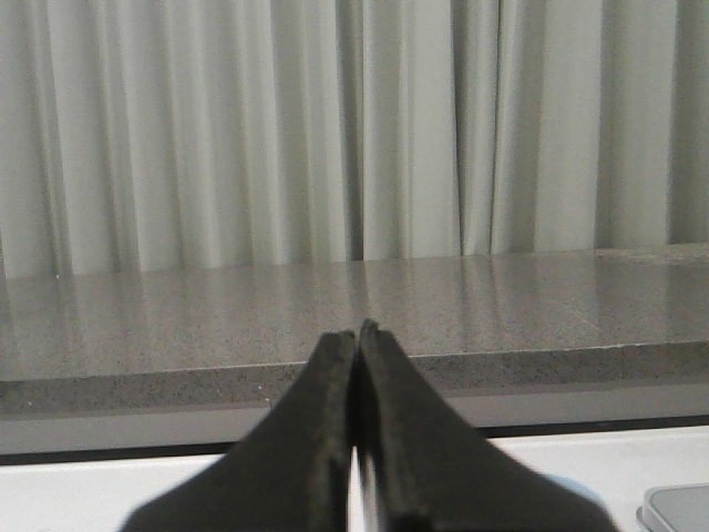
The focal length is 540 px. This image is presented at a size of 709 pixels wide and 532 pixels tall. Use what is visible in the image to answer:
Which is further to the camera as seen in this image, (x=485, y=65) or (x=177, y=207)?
(x=177, y=207)

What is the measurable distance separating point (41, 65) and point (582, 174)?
118.9cm

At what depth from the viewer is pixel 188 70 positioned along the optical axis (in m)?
1.17

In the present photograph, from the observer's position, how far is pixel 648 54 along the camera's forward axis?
3.869 feet

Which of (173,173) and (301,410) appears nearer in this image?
(301,410)

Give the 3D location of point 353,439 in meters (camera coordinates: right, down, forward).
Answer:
(0.000, 0.036, 0.099)

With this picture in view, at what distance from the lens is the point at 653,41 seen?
117.3 centimetres

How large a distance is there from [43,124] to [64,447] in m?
0.84

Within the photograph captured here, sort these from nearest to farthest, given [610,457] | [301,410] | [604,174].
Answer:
[301,410] < [610,457] < [604,174]

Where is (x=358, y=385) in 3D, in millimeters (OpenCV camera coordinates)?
(1, 30, 112)

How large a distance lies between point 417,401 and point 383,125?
1137 millimetres

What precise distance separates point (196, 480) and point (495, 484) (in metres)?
0.04

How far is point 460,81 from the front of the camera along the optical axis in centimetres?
117.7

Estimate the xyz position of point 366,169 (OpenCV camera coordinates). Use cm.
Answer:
(2.4, -15.8, 118.6)

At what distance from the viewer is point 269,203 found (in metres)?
1.21

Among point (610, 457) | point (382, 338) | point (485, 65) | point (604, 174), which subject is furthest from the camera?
point (604, 174)

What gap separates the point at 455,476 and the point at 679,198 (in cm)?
135.3

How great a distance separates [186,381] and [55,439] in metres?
0.16

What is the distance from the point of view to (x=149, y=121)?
3.896 ft

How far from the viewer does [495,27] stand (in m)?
1.14

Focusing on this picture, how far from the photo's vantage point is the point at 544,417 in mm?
597

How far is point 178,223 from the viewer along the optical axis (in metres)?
1.24

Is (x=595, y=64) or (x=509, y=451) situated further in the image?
(x=595, y=64)
